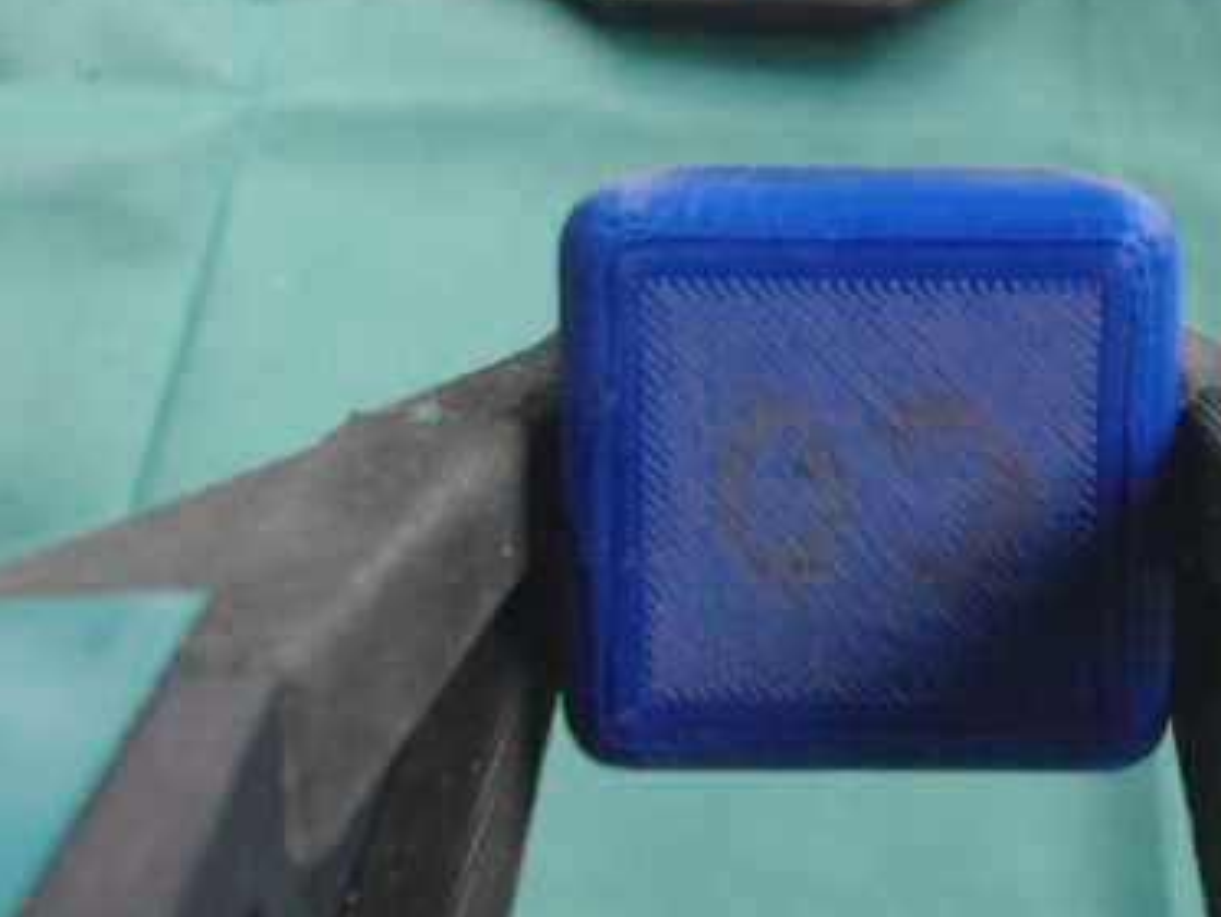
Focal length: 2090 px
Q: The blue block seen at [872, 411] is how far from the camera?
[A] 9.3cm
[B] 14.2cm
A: B
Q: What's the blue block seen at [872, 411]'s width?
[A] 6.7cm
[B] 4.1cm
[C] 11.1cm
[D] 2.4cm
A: B
